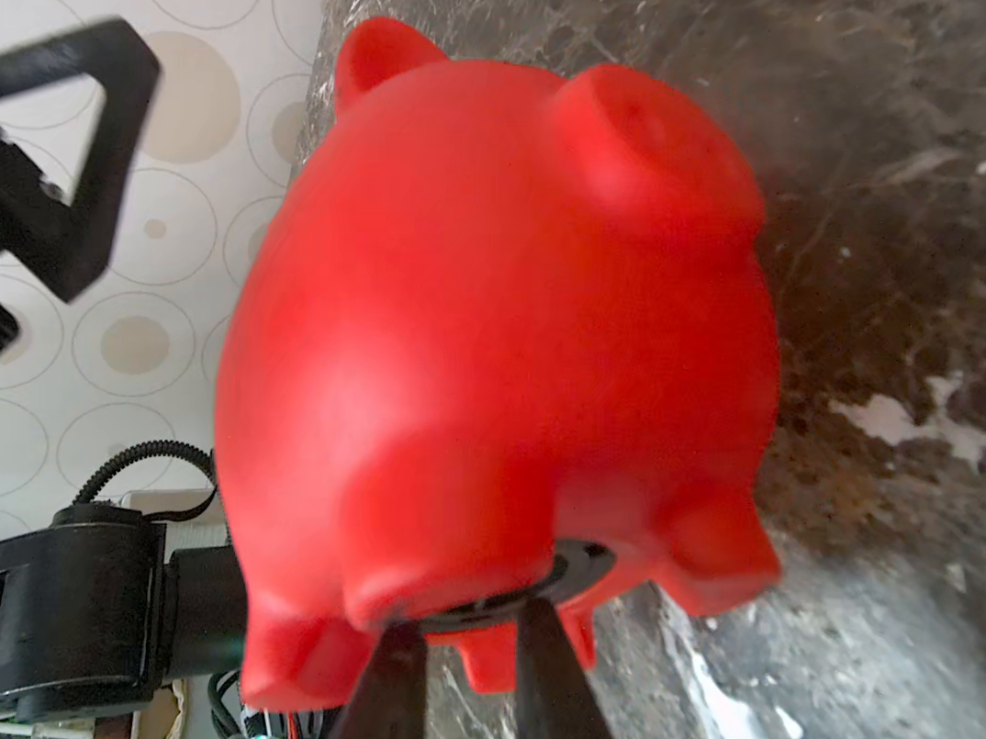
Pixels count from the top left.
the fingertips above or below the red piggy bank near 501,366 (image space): below
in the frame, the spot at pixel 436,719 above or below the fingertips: below
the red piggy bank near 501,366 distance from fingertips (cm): 4.5
